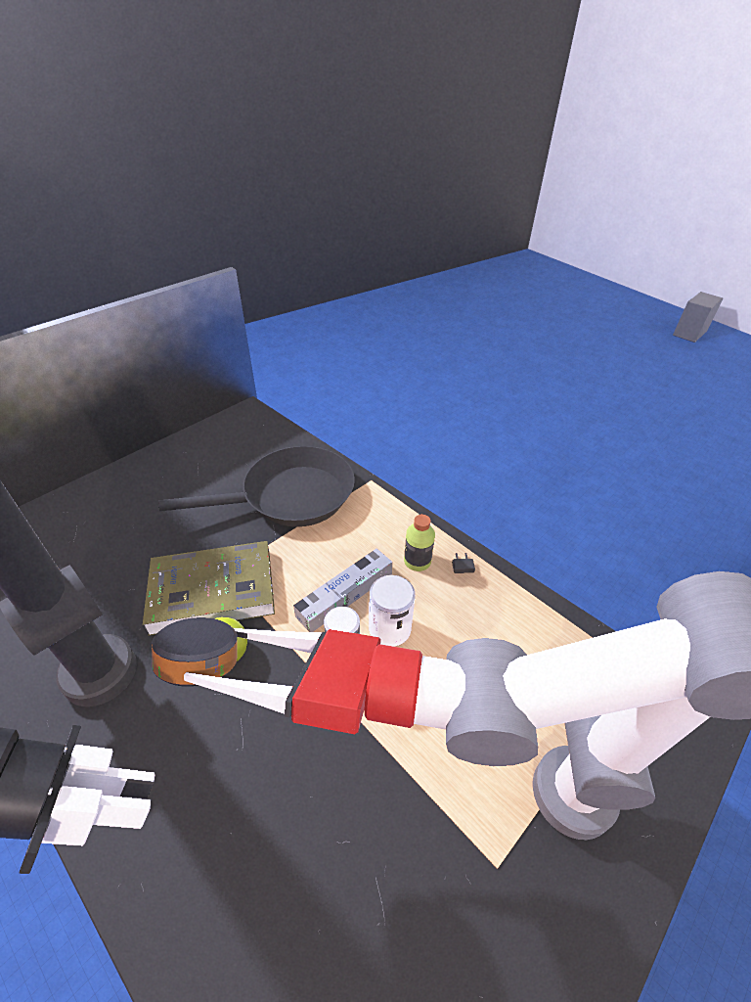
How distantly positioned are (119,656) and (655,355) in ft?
10.58

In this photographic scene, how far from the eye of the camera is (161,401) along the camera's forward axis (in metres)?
1.23

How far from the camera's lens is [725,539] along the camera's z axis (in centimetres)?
197.7

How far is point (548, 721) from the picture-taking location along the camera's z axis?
459 mm

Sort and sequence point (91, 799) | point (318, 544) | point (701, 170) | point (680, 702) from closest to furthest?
point (91, 799), point (680, 702), point (318, 544), point (701, 170)

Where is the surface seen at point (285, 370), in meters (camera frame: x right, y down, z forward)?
(-0.501, -0.723, 2.824)

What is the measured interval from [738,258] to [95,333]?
12.111 feet

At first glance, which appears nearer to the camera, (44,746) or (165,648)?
(44,746)

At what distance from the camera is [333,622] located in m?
0.75

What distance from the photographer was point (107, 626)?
0.89 m

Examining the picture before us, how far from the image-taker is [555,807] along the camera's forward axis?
670 mm

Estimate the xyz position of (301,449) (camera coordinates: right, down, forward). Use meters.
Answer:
(-0.172, -0.120, 1.190)

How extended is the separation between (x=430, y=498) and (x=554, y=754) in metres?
1.44

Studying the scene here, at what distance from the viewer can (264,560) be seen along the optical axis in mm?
958

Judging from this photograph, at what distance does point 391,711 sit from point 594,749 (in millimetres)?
268

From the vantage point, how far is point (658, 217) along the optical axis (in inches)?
134.49

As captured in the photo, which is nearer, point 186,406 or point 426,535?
point 426,535
